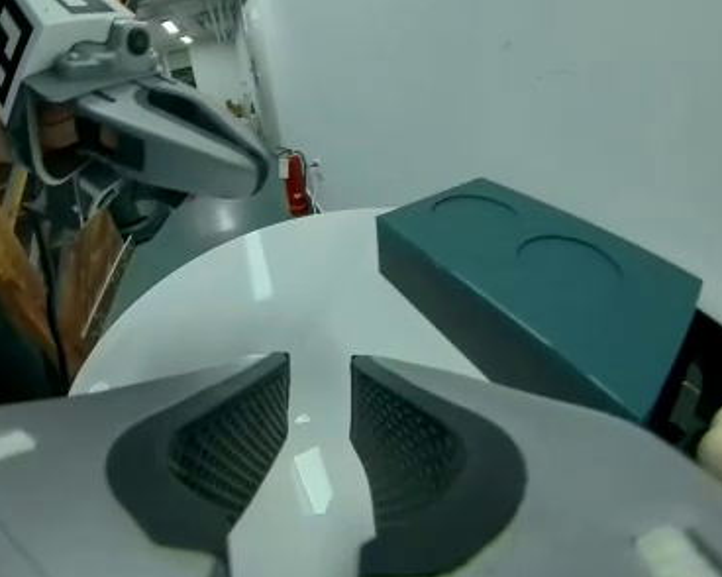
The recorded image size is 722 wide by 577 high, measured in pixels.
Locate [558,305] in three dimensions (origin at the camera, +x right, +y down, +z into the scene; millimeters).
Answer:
(127, 16, 181)

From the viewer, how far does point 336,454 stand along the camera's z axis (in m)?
0.20

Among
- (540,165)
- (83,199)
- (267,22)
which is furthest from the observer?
(267,22)

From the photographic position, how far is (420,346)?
253 mm

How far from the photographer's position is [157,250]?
197.4cm

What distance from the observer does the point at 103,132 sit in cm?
10.0

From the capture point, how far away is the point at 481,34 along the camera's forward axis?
322 millimetres

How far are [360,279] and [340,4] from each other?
86.8 cm

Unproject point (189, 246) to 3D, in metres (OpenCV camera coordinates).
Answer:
(-1.292, -0.275, 1.998)

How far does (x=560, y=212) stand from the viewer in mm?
254

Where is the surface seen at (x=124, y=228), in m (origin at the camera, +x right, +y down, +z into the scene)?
(-1.806, -0.376, 1.818)

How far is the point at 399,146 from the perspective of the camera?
0.68 metres

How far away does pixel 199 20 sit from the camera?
2.54 m

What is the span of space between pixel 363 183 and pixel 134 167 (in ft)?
3.06

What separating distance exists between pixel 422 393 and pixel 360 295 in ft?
0.70

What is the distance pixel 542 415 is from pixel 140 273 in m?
2.35

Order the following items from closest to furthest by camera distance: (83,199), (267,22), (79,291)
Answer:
(83,199) < (79,291) < (267,22)

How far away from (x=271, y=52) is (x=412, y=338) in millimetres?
2264

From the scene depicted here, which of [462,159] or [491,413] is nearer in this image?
[491,413]

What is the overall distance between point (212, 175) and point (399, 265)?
19.2 centimetres

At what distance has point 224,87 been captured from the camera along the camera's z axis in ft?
10.85

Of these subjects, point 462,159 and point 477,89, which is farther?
point 462,159

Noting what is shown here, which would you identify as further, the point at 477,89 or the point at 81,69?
the point at 477,89
